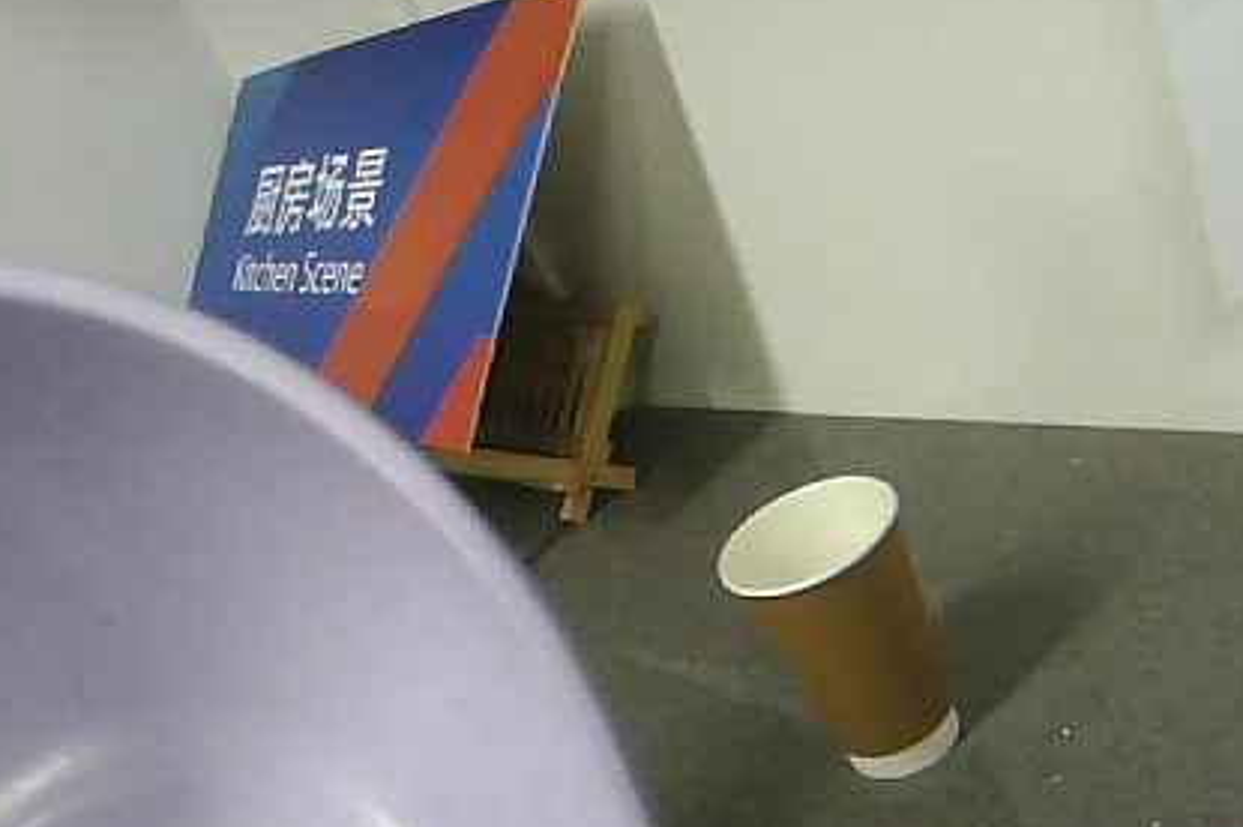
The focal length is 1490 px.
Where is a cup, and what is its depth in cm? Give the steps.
Location: (840, 516)
Edges: (794, 491), (882, 778)
Span in pixels = sqrt((882 - 794)^2 + (778 - 491)^2) = 300 px
Physical span: about 14.6 cm
Distance = focal length * physical span / span in pixels = 1490 * 14.6 / 300 = 72.5 cm
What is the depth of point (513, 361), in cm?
120.0
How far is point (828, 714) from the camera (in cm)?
72.0
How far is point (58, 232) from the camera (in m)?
1.227
